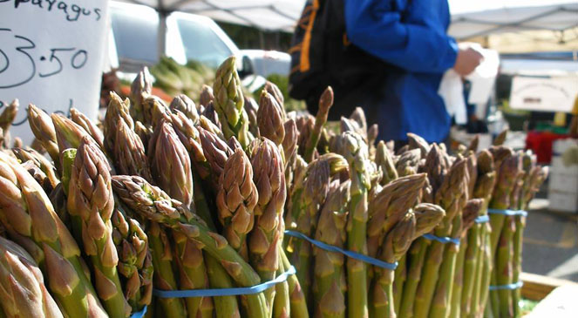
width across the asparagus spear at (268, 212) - 1.6 cm
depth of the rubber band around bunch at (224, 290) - 45.8 cm
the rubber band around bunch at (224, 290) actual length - 8.8 cm
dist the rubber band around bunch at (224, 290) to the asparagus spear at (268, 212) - 5.4 cm
